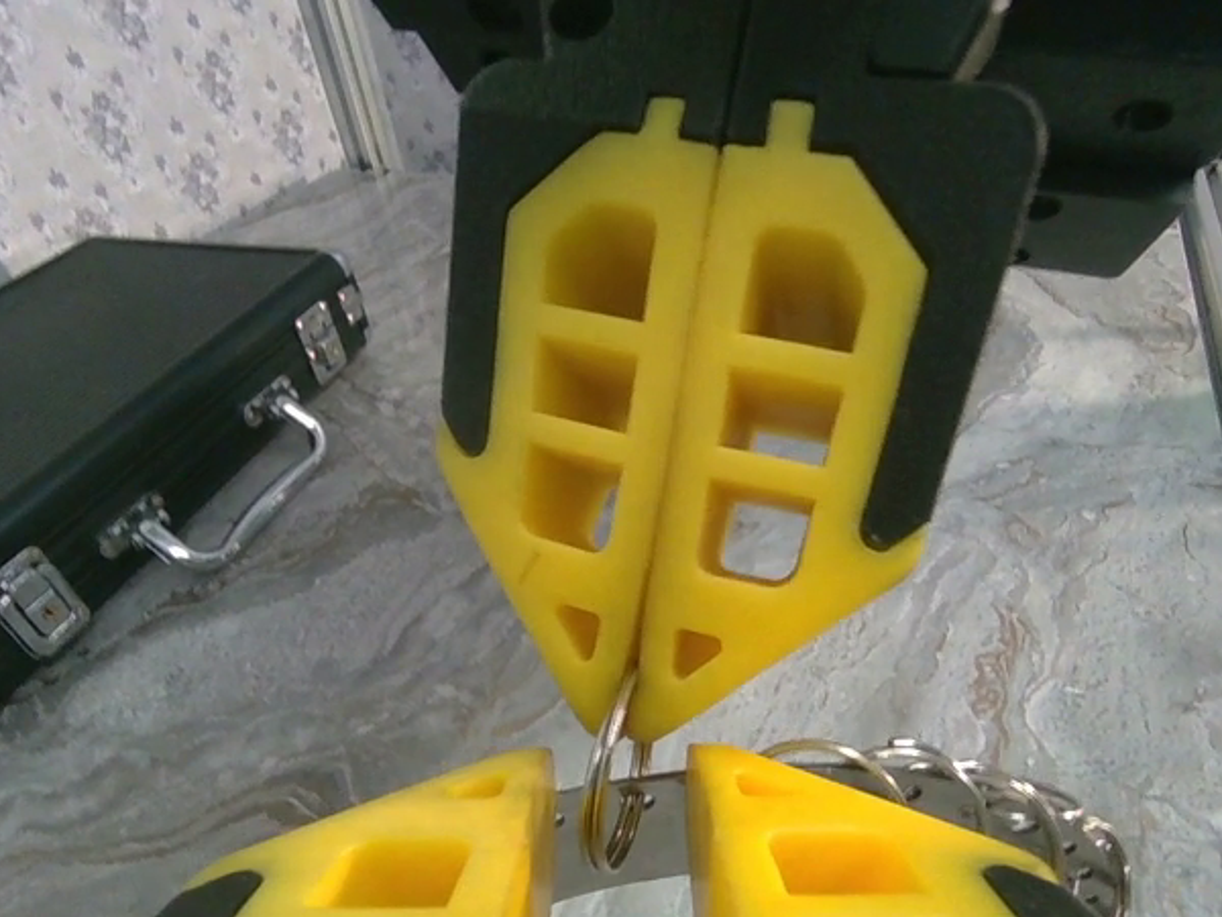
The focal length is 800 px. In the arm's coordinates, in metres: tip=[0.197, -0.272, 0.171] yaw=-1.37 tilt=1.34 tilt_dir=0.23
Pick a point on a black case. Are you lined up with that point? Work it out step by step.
Black case: pixel (102, 378)
Spot straight below the gripper: (615, 791)
Offset right in the picture ≈ -0.249 m
Offset up in the picture ≈ 0.267 m
Picture right, in the arm's axes = (cos(yaw), sin(yaw)) = (cos(-1.37), sin(-1.37)) = (0.199, -0.980)
Picture up, in the arm's axes = (-sin(yaw), cos(yaw)) = (0.980, 0.199)
Move = offset right · picture right + offset up · picture up = -0.249 · (0.199, -0.980) + 0.267 · (0.980, 0.199) = (0.212, 0.297) m
Target = tip + move = (0.197, -0.272) + (0.212, 0.297) = (0.409, 0.025) m
Length of the move = √(0.212² + 0.297²) = 0.365 m
Lined up (within 0.02 m)? 0.365 ≥ 0.02, so no
